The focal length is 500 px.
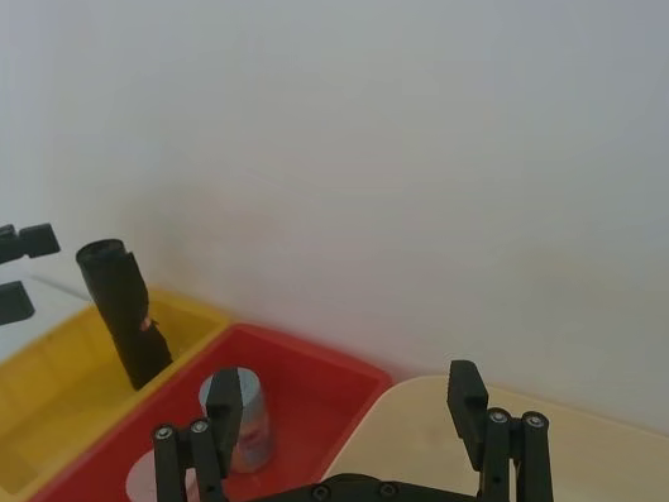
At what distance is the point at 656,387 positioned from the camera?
329 mm

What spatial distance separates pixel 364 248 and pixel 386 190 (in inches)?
2.21

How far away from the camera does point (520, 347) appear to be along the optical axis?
0.368m

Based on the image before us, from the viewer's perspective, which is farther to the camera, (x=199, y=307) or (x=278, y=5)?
(x=199, y=307)

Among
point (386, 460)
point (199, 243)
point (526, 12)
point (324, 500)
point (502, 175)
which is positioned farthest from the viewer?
point (199, 243)

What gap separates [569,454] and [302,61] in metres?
0.344

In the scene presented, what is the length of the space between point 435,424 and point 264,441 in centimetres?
14.3

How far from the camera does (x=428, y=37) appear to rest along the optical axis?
0.305 metres

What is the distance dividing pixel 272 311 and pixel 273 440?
0.410 ft

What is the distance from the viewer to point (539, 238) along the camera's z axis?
1.065ft

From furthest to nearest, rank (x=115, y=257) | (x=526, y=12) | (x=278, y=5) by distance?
(x=115, y=257), (x=278, y=5), (x=526, y=12)

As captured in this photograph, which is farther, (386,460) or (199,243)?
(199,243)

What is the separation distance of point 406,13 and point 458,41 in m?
0.036

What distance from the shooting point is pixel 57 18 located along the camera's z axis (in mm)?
466

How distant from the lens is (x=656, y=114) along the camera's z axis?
26.4cm

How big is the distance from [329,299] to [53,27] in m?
0.370

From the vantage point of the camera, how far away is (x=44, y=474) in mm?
353

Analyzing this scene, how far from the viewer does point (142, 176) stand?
1.662ft

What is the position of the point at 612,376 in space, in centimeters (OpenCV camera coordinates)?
(19.0, 8.6, 34.1)

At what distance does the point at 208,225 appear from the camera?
48.8 cm

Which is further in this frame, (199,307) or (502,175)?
(199,307)

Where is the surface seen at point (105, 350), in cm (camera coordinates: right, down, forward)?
(-26.4, 11.5, 56.2)

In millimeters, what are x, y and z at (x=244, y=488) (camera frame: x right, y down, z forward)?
(-75, 199, 407)
